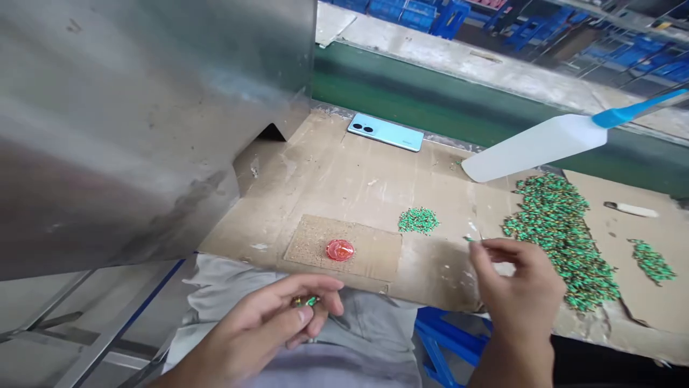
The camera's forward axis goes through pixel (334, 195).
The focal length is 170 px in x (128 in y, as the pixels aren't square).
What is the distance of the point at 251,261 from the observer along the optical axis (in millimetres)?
223

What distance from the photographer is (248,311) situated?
0.135m

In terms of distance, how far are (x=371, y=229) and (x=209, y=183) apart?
0.227 meters

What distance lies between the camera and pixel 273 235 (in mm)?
241

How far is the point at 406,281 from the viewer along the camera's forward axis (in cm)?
23.8

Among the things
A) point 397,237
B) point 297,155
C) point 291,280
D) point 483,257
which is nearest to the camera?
point 291,280

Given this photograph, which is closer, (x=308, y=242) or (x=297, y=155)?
(x=308, y=242)

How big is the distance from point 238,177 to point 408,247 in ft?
1.014

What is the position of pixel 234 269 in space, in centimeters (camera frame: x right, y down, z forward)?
(-16.5, 16.2, 27.9)

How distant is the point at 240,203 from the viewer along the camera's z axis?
0.256 metres

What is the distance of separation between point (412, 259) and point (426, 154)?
0.281 metres

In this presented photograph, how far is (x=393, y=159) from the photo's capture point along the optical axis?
0.339m

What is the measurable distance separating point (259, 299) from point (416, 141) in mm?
422

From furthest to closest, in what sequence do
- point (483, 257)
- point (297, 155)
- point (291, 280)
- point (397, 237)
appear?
1. point (297, 155)
2. point (397, 237)
3. point (483, 257)
4. point (291, 280)

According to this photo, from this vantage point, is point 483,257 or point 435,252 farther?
point 435,252

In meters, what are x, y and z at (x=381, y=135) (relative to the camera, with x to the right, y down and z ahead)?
(0.101, -0.167, 0.354)

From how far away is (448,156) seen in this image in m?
0.370

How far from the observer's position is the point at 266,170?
28.8 cm

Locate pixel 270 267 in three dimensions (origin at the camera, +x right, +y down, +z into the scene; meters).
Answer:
(-0.084, 0.126, 0.224)

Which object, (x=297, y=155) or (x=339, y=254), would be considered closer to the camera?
(x=339, y=254)

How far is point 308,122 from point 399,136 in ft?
0.649

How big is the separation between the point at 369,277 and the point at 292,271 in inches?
4.20

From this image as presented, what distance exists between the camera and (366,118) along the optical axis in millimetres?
371
